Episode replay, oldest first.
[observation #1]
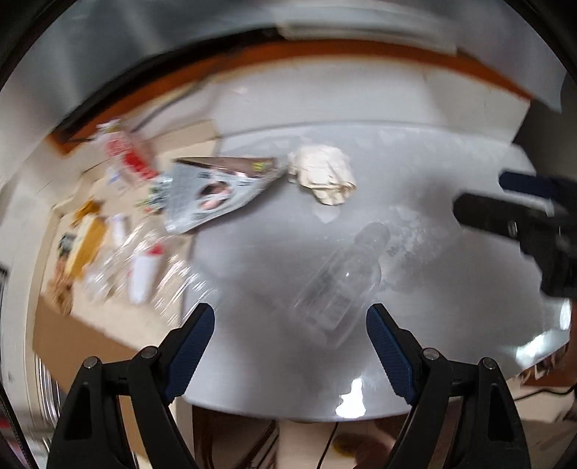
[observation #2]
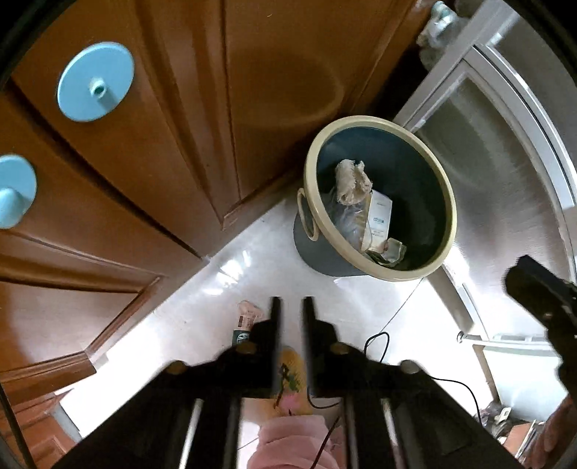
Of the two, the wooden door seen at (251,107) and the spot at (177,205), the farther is the spot at (177,205).
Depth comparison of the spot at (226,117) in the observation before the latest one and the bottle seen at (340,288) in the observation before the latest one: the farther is the spot at (226,117) in the observation before the latest one.
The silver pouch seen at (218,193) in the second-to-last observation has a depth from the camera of 11 inches.
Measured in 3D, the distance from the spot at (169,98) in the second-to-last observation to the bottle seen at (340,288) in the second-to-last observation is 15 inches.
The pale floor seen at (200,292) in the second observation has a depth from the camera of 17 inches.
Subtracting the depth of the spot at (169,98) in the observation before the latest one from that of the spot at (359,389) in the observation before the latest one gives -4 inches.
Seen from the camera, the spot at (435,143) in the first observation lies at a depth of 11 inches.
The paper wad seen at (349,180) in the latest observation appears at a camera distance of 13 inches.
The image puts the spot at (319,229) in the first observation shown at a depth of 10 inches.
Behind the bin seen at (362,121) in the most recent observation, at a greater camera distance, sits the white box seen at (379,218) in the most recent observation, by 3 inches.
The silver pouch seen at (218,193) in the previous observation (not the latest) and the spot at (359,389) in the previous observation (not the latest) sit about 11 inches from each other.
